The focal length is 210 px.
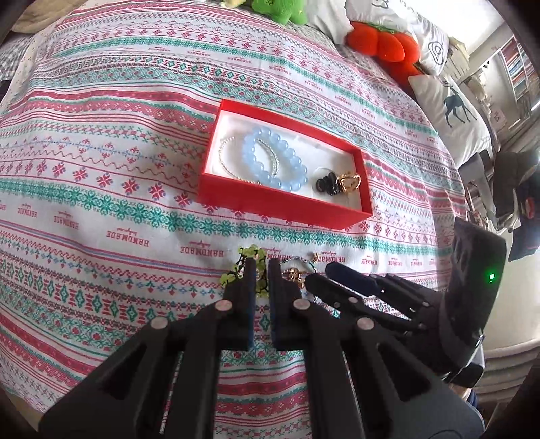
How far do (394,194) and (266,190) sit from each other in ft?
0.93

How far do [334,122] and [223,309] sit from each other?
33.2 cm

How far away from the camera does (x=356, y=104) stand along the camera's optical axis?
36.0 centimetres

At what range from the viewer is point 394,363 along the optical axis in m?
0.05

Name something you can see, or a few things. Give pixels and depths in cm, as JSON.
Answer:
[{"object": "patterned cloth", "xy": [101, 168], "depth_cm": 15.6}]

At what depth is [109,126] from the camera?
0.17 meters

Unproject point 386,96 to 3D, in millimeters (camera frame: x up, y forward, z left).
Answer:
(289, 386, -313)

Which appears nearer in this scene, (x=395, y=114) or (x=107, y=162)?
(x=107, y=162)

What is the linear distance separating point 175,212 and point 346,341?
0.17 metres

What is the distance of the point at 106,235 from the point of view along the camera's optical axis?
145 millimetres

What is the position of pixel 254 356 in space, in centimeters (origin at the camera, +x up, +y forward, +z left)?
(-13.1, 15.7, 0.6)

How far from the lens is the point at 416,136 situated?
1.268 feet

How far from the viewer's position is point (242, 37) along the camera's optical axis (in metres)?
0.28

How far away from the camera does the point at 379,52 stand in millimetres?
499

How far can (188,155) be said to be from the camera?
207 millimetres

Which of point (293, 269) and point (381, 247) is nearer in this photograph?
point (293, 269)

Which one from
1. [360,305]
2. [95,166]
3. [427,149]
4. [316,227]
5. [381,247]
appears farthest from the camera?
[427,149]

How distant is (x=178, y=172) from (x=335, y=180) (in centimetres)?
16.3
